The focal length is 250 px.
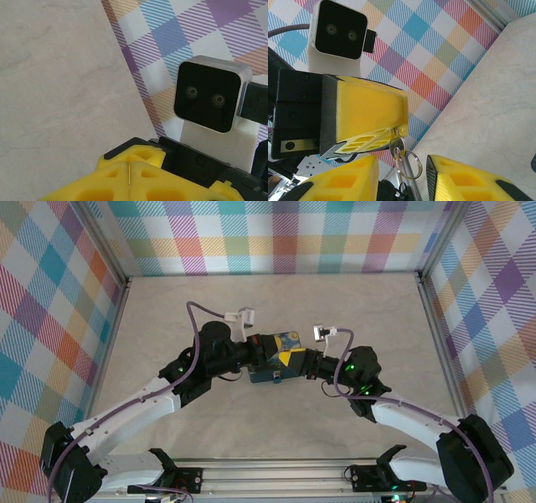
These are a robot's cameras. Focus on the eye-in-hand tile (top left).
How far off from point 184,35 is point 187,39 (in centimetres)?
1.6

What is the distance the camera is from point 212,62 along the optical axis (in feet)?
0.522

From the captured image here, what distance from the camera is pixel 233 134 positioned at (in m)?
0.163

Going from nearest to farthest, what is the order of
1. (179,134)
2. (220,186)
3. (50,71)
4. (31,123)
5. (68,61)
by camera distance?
(220,186)
(31,123)
(50,71)
(68,61)
(179,134)

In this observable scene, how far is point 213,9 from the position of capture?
636 millimetres

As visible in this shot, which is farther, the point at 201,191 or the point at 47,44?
the point at 47,44

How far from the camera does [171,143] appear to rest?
0.582ft

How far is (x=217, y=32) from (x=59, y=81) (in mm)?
424

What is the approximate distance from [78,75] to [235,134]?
0.407 metres

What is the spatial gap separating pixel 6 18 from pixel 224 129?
1.360ft

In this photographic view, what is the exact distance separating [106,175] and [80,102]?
0.428 meters

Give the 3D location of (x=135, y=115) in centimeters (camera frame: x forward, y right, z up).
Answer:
(64.0, 0.3, -3.6)

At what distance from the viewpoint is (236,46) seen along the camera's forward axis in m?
0.626

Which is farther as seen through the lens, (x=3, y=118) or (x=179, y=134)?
(x=179, y=134)

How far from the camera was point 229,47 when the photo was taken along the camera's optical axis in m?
0.634

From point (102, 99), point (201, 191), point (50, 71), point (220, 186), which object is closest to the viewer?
point (201, 191)

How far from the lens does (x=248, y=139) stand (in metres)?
0.159

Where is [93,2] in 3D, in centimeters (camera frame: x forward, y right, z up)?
(67.4, -11.3, 27.5)

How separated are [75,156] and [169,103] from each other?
37.8 centimetres

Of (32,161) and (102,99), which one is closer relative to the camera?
(32,161)

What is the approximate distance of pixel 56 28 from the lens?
1.687 feet

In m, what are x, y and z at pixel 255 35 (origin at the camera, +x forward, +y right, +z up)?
(0.599, 0.298, 0.159)

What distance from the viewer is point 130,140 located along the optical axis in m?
0.166
